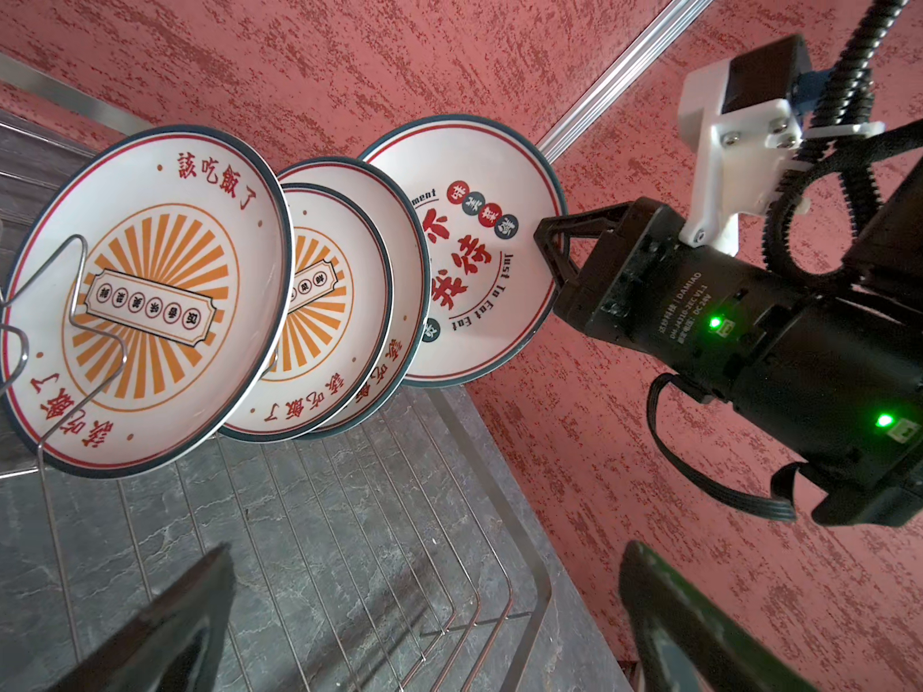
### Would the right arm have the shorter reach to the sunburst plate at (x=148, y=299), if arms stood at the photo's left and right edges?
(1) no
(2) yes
1

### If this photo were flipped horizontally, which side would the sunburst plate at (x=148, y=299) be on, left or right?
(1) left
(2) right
2

